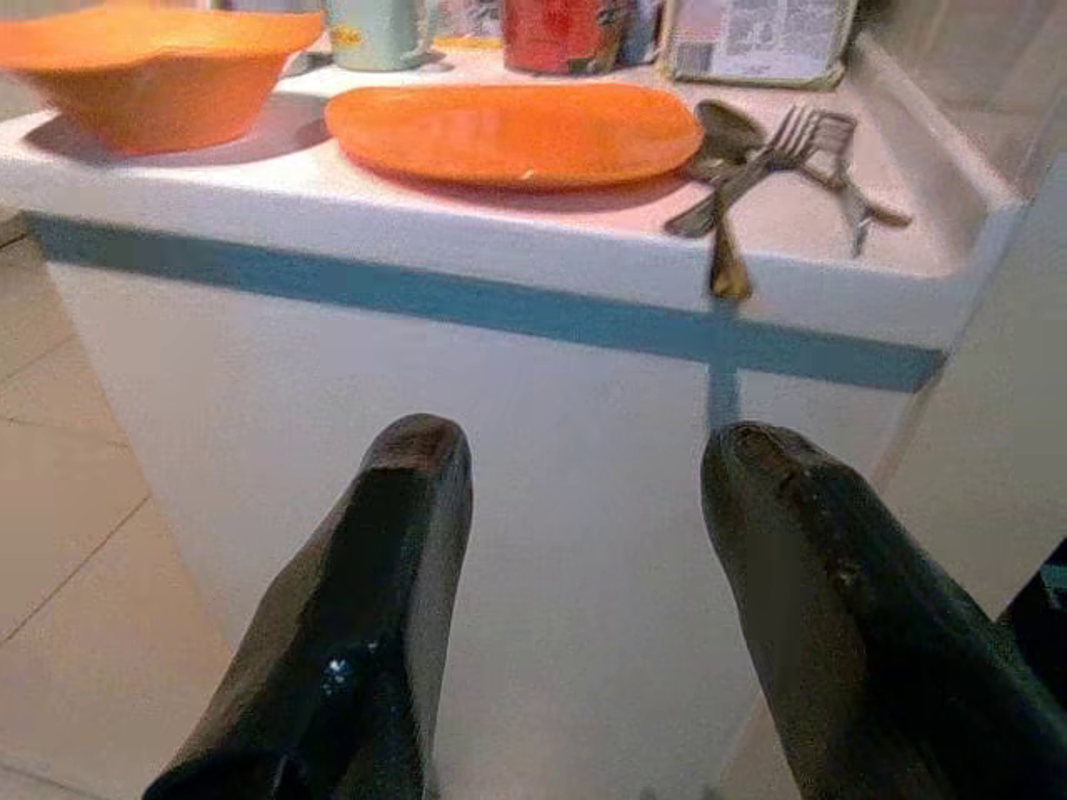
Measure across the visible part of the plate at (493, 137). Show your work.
Real span ~ 20.3 cm
Edge pixels: (337, 139), (701, 135)
Apparent span = sqrt((701 - 337)**2 + (139 - 135)**2) = 364 px
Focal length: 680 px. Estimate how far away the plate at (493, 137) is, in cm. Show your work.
Depth = focal length * real span / apparent span = 680 * 20.3 / 364 = 37.9 cm
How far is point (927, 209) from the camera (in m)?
0.33
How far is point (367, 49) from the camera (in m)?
0.57
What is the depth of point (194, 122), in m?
0.37
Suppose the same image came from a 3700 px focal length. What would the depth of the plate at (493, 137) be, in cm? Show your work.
Depth = focal length * real span / apparent span = 3700 * 20.3 / 364 = 206.3 cm
